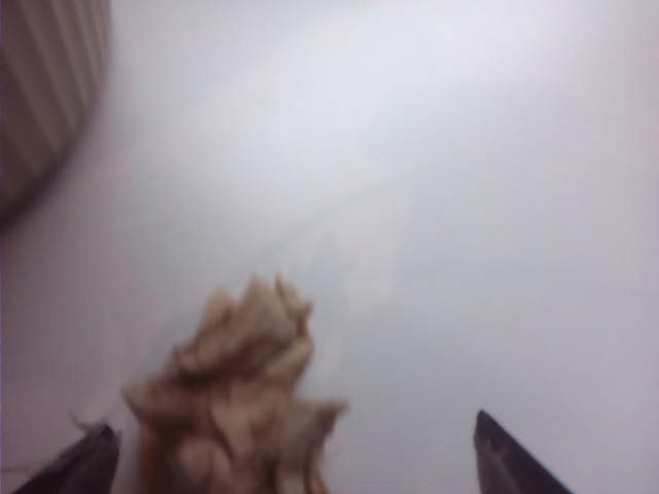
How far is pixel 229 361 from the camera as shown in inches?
4.28

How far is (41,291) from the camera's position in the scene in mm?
133

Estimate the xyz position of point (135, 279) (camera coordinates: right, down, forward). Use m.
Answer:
(-0.060, 0.009, 0.140)

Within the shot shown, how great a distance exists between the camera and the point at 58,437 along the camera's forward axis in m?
0.12

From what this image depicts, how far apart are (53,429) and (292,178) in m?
0.10

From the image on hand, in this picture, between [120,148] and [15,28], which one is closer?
[15,28]

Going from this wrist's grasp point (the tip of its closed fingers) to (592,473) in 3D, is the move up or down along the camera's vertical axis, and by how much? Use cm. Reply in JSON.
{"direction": "down", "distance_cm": 3.6}

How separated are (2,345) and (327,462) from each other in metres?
0.10

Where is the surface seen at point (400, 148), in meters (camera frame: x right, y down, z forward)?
(0.023, -0.037, 0.176)

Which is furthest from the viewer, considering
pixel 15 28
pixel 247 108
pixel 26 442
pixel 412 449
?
pixel 247 108

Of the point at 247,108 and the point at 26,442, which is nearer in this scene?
the point at 26,442

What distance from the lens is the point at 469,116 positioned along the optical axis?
0.19 m

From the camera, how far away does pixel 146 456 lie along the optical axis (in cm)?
12.1

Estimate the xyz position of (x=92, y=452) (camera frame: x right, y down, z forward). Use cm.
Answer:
(-4.4, 3.7, 8.4)

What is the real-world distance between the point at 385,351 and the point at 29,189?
117 millimetres

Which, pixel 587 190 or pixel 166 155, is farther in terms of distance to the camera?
pixel 587 190

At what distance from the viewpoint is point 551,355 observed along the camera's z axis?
16.3 cm

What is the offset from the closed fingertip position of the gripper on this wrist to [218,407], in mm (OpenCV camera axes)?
(-18, -2, 11)

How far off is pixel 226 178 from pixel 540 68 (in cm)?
14.5

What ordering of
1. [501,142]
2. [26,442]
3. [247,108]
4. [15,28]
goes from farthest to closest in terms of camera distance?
[501,142] > [247,108] > [26,442] > [15,28]

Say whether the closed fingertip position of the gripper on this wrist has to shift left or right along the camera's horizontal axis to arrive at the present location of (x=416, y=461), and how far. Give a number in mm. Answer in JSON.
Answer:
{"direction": "right", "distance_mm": 33}

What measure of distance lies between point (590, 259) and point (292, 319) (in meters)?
0.12

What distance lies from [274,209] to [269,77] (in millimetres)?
52

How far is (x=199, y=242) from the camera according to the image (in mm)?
148

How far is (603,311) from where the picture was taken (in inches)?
6.84

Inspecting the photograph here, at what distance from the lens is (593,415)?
160 millimetres

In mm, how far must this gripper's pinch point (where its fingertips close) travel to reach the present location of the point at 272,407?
16
